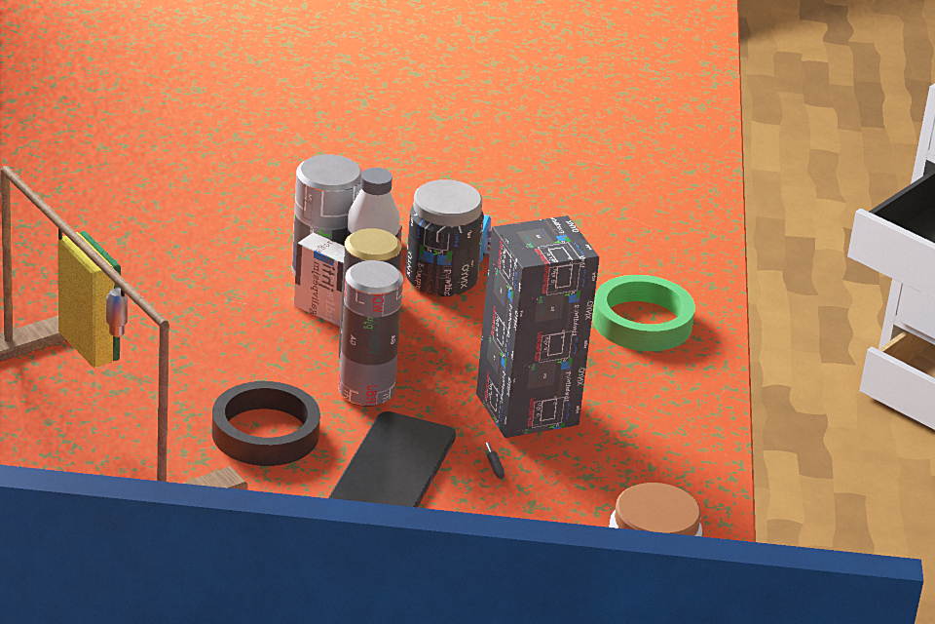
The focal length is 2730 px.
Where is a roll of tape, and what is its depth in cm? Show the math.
Position in the image: (265, 446)
Endpoints: (212, 423), (318, 423)
Size in pixels = 318 - 212 = 106 px
Physical size ≈ 9.6 cm
Distance from the camera = focal length * physical size / size in pixels = 2730 * 9.6 / 106 = 247.2 cm
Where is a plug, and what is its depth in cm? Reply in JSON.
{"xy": [495, 462], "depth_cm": 248.2}
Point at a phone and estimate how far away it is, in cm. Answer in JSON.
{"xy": [395, 461], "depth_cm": 247.3}
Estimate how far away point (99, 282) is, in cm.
238.2
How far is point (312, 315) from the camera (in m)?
2.67
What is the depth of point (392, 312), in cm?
249.9
